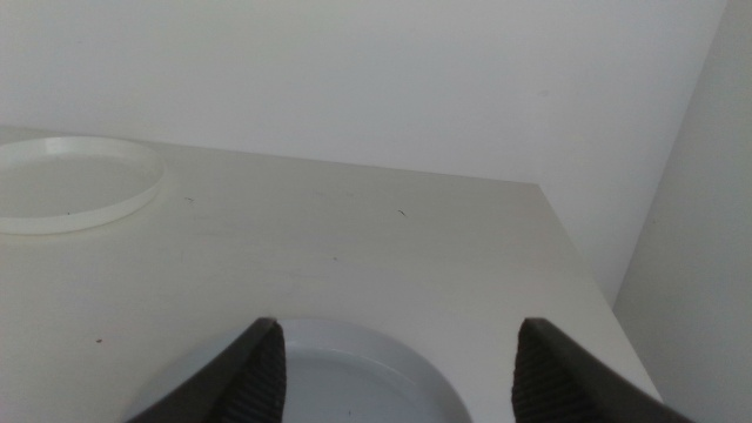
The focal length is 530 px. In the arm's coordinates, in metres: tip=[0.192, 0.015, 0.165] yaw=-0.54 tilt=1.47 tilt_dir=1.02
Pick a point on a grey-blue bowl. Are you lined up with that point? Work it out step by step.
Grey-blue bowl: pixel (317, 376)
Going straight down, the gripper lands: below the image
Gap right in the image ≈ -0.026 m
Gap up in the image ≈ 0.157 m
Image right, in the arm's axes = (cos(yaw), sin(yaw)) = (cos(-0.54), sin(-0.54)) = (0.858, -0.514)
Image up, in the arm's axes = (-sin(yaw), cos(yaw)) = (0.514, 0.858)
Move = gap right × image right + gap up × image up = -0.026 × (0.858, -0.514) + 0.157 × (0.514, 0.858) = (0.058, 0.148) m
New position = tip + move = (0.192, 0.015) + (0.058, 0.148) = (0.250, 0.163) m
Distance to move = √(0.058² + 0.148²) = 0.159 m
Lined up (within 0.02 m)? 0.159 ≥ 0.02, so no
